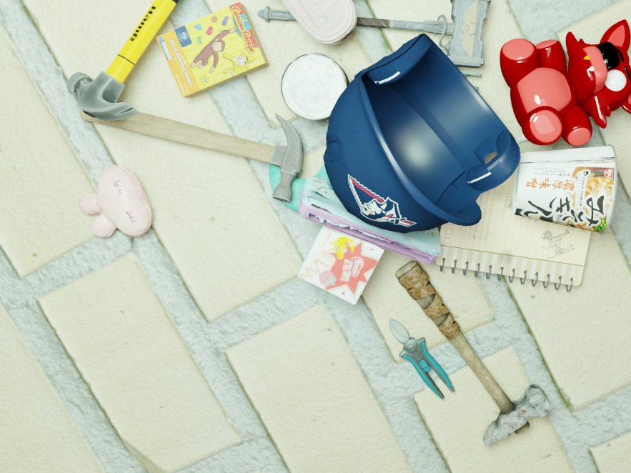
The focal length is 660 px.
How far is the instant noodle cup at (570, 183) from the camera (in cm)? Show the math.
Endpoints: (513, 190), (615, 190)
Physical size ≈ 14.0 cm
Size in the image = 615 - 513 = 102 px
Depth = focal length × physical size / size in the image = 660 × 14.0 / 102 = 90.6 cm
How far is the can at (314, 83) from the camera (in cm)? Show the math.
Endpoints: (328, 56), (295, 114)
Physical size ≈ 9.2 cm
Size in the image = √((328 - 295)² + (114 - 56)²) = 67 px
Depth = focal length × physical size / size in the image = 660 × 9.2 / 67 = 90.6 cm
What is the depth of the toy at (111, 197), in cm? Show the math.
Endpoints: (79, 204), (150, 205)
Physical size ≈ 10.4 cm
Size in the image = √((150 - 79)² + (205 - 204)²) = 71 px
Depth = focal length × physical size / size in the image = 660 × 10.4 / 71 = 96.7 cm
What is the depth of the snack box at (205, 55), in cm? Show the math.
Endpoints: (169, 68), (255, 32)
Physical size ≈ 13.2 cm
Size in the image = √((255 - 169)² + (68 - 32)²) = 93 px
Depth = focal length × physical size / size in the image = 660 × 13.2 / 93 = 93.7 cm
